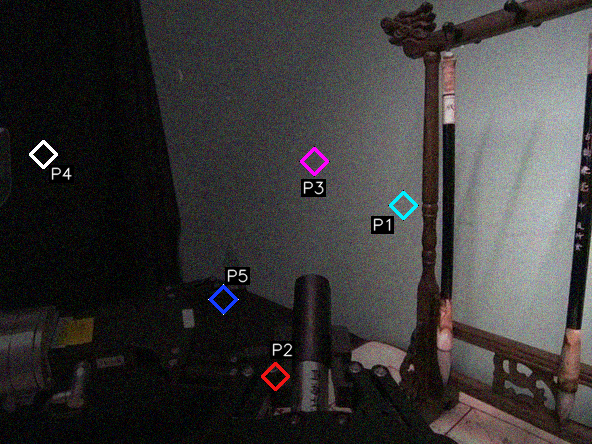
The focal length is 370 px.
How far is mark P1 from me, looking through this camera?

I'd say 440 millimeters.

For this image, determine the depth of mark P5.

Roughly 329 millimeters.

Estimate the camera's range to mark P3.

Looks like 540 millimeters.

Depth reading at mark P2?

It's about 133 millimeters away.

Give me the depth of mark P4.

It's about 739 millimeters away.

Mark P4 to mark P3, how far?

Looks like 581 millimeters.

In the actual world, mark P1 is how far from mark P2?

Best guess: 346 millimeters.

